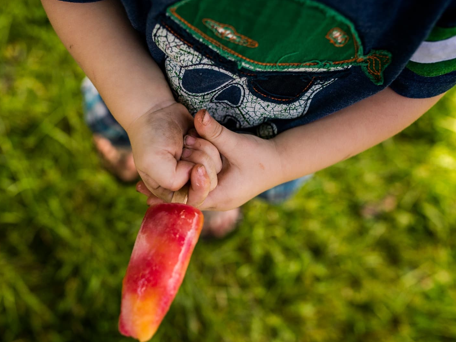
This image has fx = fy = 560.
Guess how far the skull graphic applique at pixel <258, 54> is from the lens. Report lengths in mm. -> 341 millimeters
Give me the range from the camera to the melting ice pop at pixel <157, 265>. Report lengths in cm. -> 33.8 centimeters
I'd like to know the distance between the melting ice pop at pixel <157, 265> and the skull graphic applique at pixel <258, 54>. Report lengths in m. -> 0.142 meters
